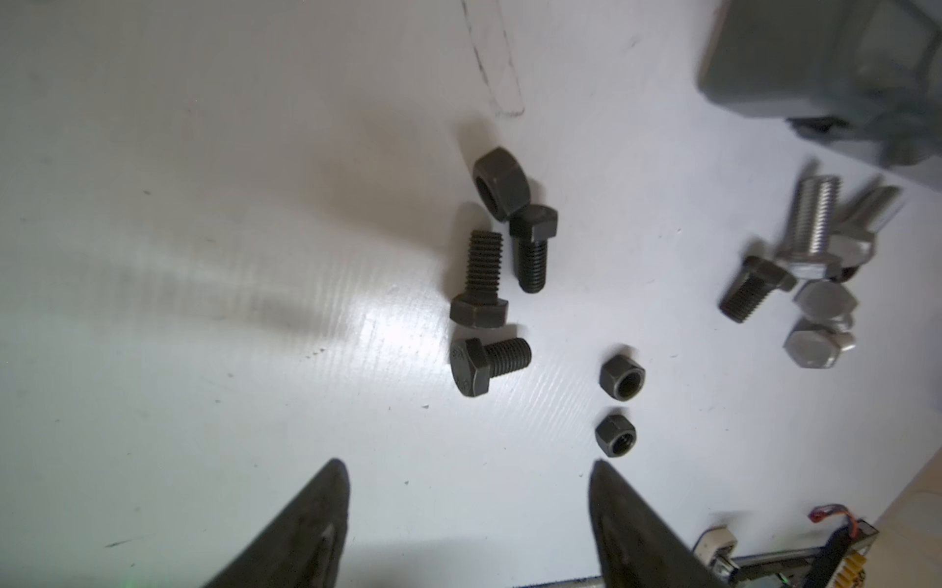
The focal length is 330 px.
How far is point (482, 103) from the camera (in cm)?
11.2
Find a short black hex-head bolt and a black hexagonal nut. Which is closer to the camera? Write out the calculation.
Short black hex-head bolt: at (760, 278), depth ≈ 17.3 cm
Black hexagonal nut: at (502, 184), depth ≈ 10.4 cm
Comparison: 10.4 < 17.3
Closer to the camera: black hexagonal nut
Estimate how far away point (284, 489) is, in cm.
14.4
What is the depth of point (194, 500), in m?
0.13
